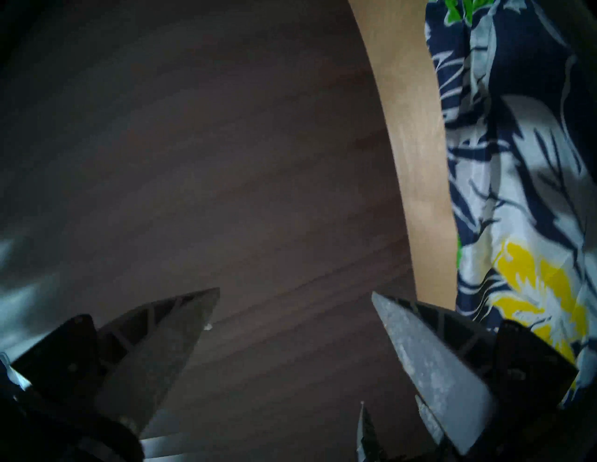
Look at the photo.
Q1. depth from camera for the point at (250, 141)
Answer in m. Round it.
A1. About 0.73m

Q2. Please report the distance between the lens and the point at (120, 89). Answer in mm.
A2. About 582mm

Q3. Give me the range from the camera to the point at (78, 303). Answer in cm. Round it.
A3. About 72cm

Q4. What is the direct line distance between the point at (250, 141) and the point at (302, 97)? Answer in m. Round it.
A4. About 0.23m

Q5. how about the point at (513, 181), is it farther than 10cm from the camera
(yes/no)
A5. Yes

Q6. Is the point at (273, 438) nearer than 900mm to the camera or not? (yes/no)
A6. No

